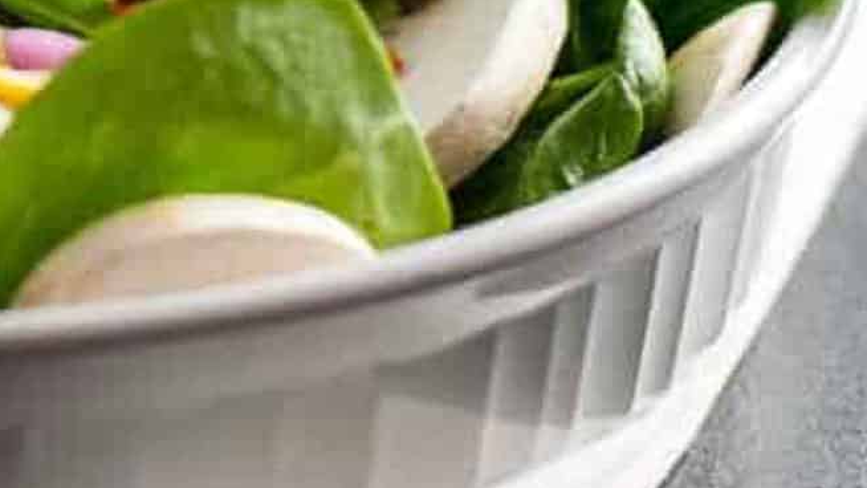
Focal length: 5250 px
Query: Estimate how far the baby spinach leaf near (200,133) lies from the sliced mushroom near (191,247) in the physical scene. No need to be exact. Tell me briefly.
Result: Roughly 0.02 meters in a straight line.
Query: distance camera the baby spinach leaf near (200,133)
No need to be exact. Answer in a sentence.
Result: It's 0.67 meters away.
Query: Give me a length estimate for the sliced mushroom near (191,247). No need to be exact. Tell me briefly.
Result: close to 0.04 meters
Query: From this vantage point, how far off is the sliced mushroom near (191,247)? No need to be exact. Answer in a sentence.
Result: The camera is 0.66 meters from the sliced mushroom near (191,247).
